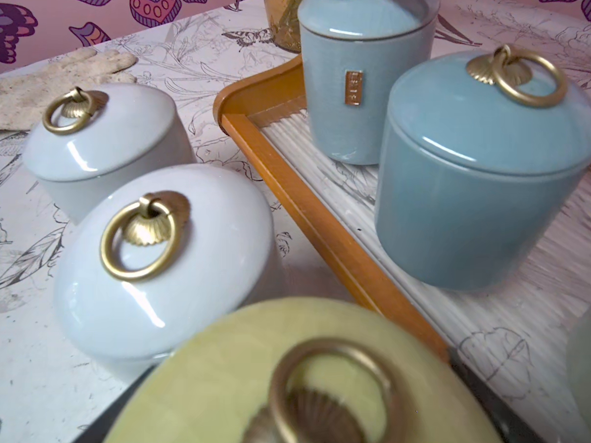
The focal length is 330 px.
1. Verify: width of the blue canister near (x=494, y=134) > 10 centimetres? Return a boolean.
false
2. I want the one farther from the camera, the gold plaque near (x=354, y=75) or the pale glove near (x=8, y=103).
the pale glove
